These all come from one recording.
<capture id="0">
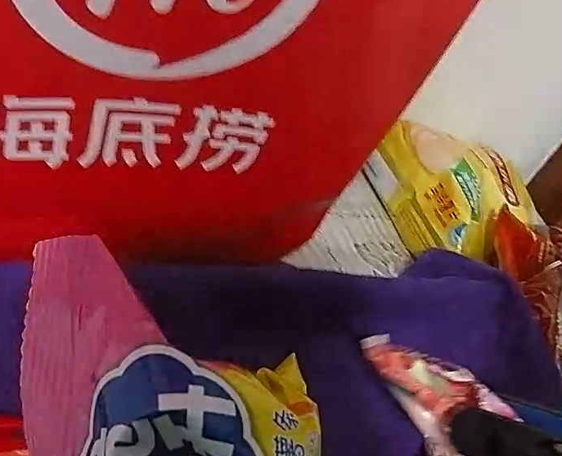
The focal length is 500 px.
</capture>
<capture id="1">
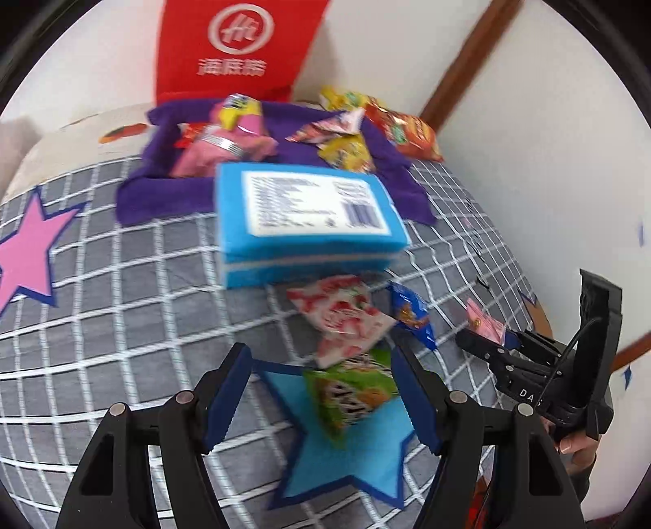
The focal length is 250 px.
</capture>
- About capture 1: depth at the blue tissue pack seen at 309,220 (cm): 17.5
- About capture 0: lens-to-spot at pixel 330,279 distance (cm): 22.8
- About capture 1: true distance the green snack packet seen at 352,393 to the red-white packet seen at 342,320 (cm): 6.3
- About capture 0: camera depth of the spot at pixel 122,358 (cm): 8.1
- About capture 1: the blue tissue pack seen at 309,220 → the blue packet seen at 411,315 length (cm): 12.4
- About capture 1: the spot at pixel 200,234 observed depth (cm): 20.2
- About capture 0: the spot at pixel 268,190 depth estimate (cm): 19.8
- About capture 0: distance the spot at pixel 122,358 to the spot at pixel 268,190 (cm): 12.5
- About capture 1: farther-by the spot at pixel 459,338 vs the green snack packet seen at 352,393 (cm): 6.4
